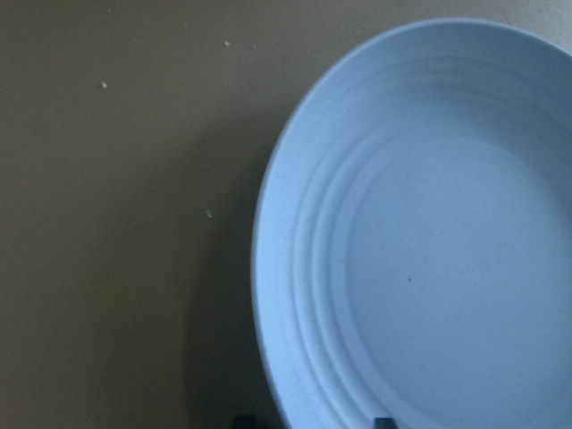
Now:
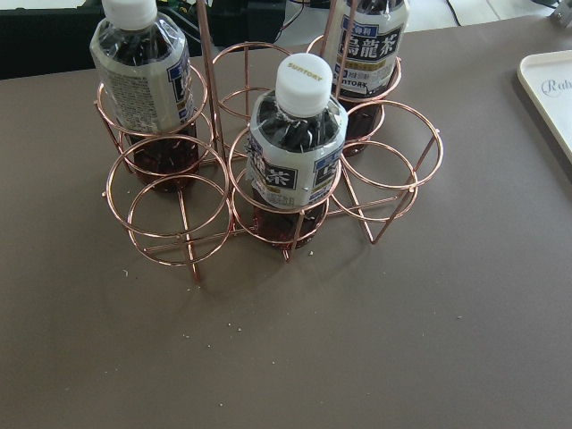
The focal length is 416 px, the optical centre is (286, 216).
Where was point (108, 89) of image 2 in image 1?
out of view
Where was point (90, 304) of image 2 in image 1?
out of view
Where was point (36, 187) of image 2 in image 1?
out of view
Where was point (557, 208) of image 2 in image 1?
out of view
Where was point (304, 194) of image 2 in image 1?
out of view
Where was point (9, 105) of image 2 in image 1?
out of view
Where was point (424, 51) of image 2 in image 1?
out of view
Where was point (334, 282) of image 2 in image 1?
out of view
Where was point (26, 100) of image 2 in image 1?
out of view
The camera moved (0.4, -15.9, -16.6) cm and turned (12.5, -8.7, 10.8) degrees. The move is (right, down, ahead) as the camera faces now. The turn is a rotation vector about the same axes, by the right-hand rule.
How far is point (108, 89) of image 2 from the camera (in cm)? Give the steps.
Same point in image 1: out of view, so can't triangulate
Depth by eye ≈ 29.1 cm
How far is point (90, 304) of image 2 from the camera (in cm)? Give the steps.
Same point in image 1: out of view, so can't triangulate
Depth by eye ≈ 37.2 cm
